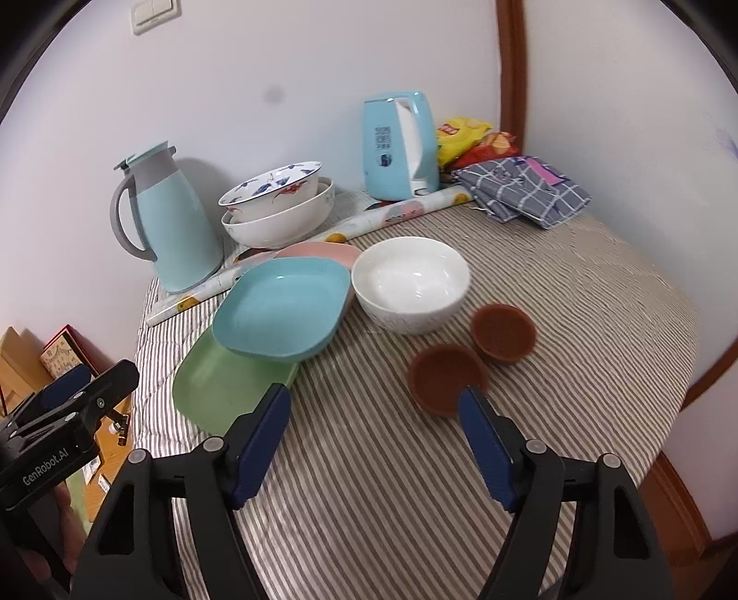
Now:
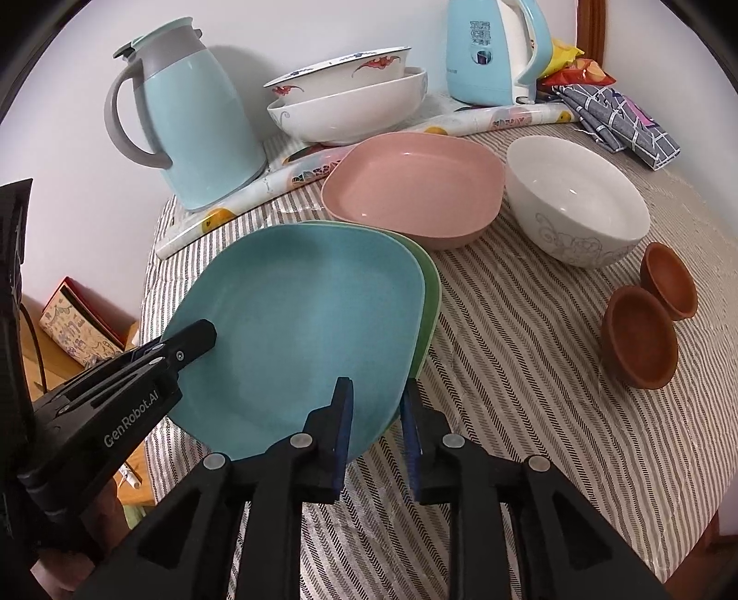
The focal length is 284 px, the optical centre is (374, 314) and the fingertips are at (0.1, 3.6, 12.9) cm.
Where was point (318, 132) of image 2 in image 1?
[255, 242]
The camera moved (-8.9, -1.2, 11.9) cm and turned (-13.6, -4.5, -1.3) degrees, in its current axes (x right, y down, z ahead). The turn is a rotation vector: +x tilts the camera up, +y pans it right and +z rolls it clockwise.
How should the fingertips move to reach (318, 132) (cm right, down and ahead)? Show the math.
In image 1: (255, 242)
Lens distortion: too large to triangulate
Estimated depth ~ 24.6 cm
Right of the camera ~ -5.8 cm
Down from the camera ~ -18.8 cm
Offset = (right, down, depth) - fingertips = (-5.8, -18.8, 24.6) - (0.1, 3.6, 12.9) = (-5.9, -22.4, 11.7) cm
Between the fingers? no
